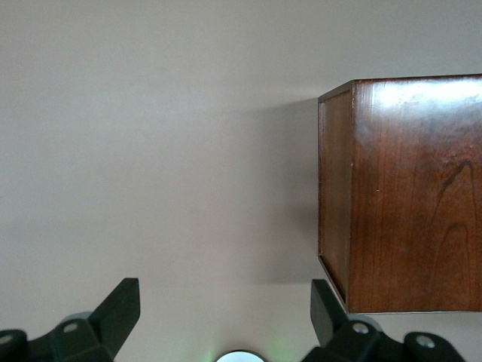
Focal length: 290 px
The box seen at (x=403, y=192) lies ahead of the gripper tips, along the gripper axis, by 0.246 metres.
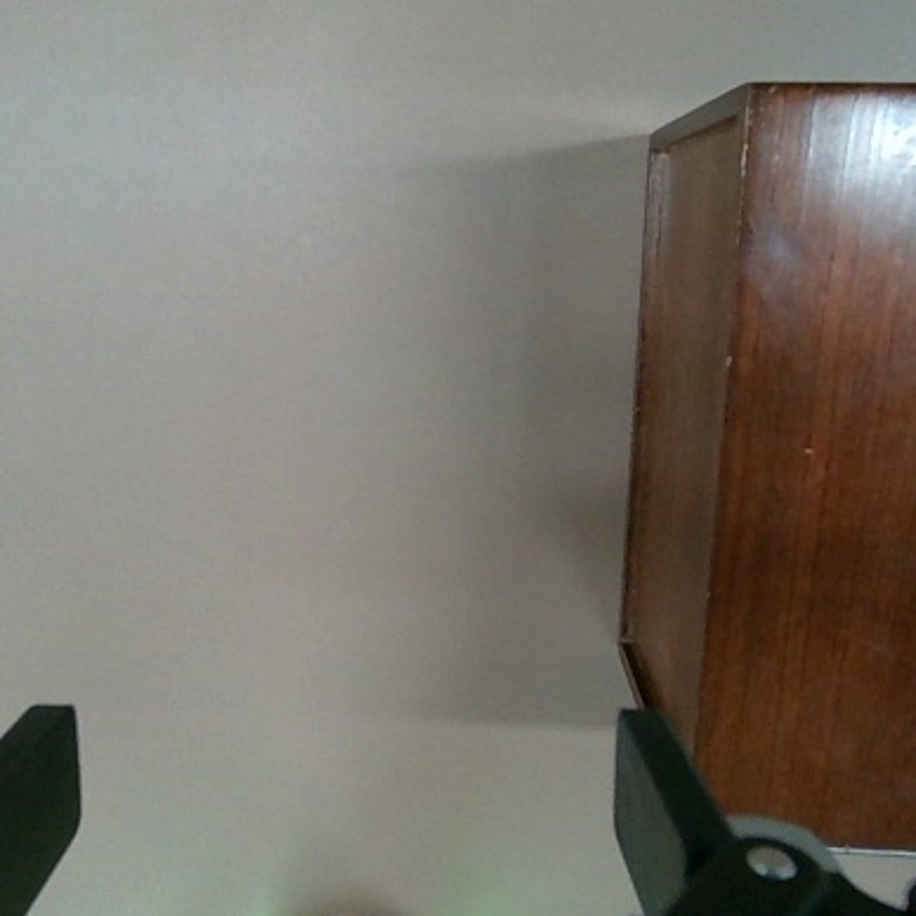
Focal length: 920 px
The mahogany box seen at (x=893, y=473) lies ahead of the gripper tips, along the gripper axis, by 0.227 metres.
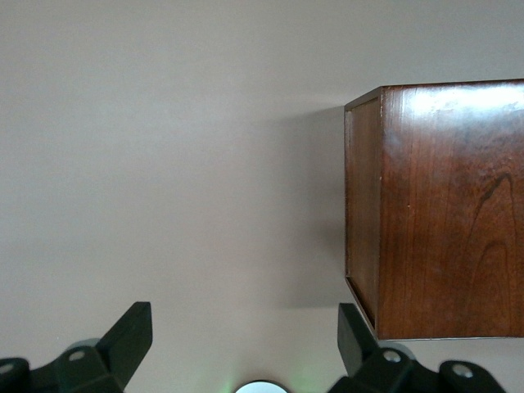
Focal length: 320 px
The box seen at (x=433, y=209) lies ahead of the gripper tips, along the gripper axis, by 0.246 metres.
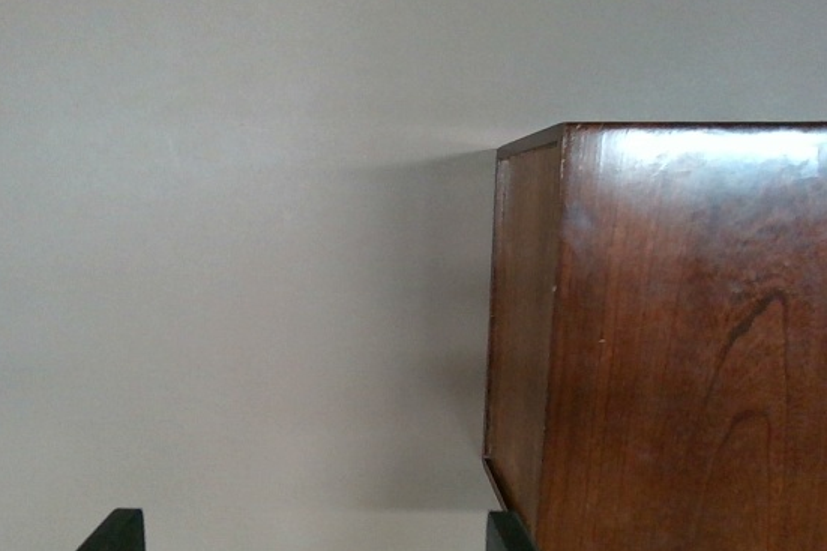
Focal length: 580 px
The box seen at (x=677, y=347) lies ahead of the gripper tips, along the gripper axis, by 0.255 metres.
